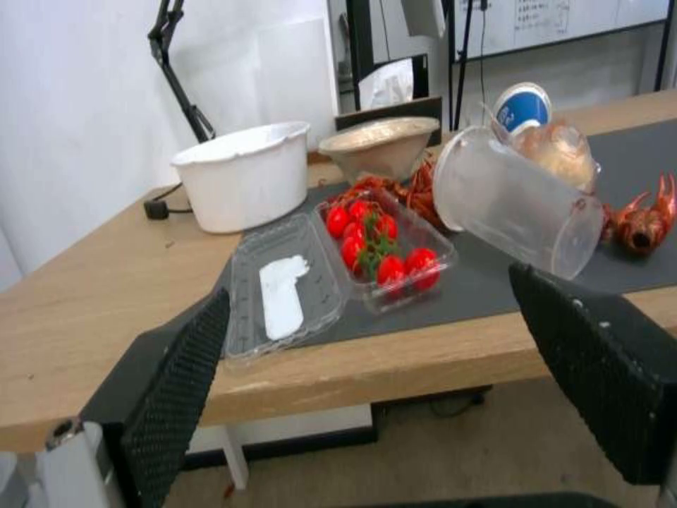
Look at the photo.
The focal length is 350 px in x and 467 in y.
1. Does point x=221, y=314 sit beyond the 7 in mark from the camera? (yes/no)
No
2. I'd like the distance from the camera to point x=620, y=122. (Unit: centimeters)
61.5 cm
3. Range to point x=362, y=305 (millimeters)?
300 mm
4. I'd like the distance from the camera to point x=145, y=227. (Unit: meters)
0.601 m
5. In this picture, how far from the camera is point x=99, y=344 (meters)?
0.319 m
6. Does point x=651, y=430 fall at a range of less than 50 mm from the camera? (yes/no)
No
